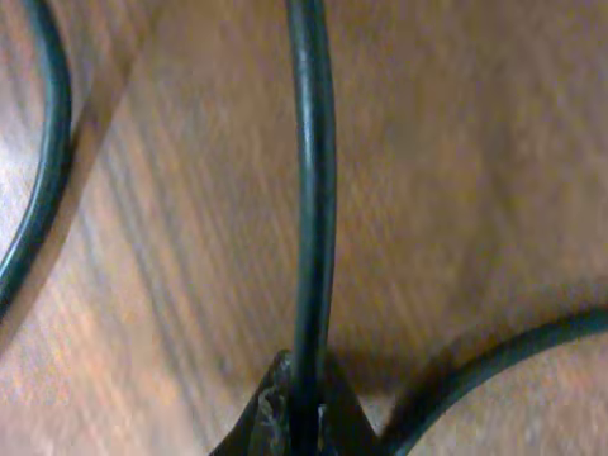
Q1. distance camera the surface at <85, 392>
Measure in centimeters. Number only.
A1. 10.5

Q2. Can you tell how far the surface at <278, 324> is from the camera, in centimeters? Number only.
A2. 10.5

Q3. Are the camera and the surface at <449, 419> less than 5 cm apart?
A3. no

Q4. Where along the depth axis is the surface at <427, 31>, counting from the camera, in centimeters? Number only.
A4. 10.9

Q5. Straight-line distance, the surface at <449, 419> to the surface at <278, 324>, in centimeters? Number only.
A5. 4.9

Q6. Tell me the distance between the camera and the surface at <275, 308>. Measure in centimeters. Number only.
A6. 10.5

